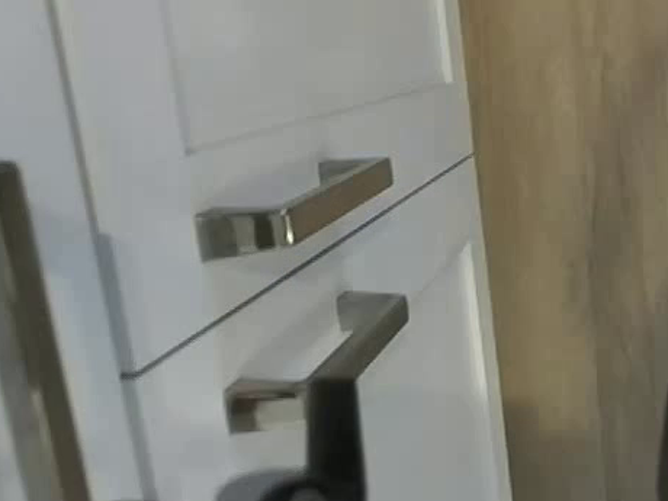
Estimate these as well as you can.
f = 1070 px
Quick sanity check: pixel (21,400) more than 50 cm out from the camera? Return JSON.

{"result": false}

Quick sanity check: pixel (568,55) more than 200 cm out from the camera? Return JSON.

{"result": false}

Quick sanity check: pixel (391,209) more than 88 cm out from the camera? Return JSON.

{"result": false}

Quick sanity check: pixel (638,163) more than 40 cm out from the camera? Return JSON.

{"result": true}

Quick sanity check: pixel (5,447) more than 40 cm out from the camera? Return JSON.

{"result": false}

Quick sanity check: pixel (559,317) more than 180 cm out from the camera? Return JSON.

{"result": false}

